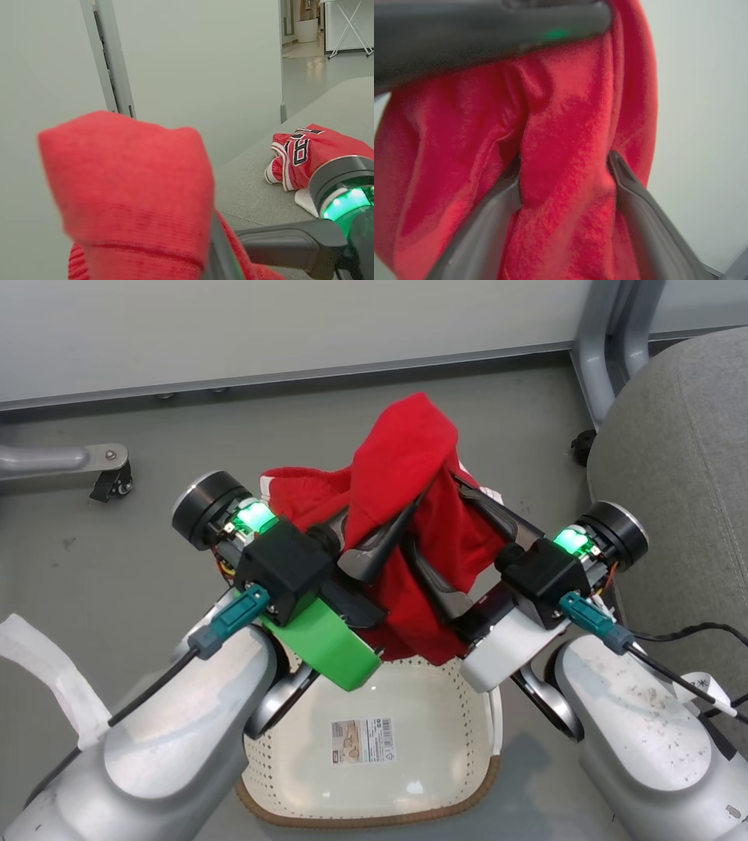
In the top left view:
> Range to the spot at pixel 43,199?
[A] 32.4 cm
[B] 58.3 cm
B
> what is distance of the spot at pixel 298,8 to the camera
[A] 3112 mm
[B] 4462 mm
B
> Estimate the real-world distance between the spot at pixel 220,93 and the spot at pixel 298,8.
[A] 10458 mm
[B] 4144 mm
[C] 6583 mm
B
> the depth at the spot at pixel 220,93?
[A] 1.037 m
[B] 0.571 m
A
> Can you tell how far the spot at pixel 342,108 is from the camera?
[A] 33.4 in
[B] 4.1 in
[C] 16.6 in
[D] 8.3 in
A
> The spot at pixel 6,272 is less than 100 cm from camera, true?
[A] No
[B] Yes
B
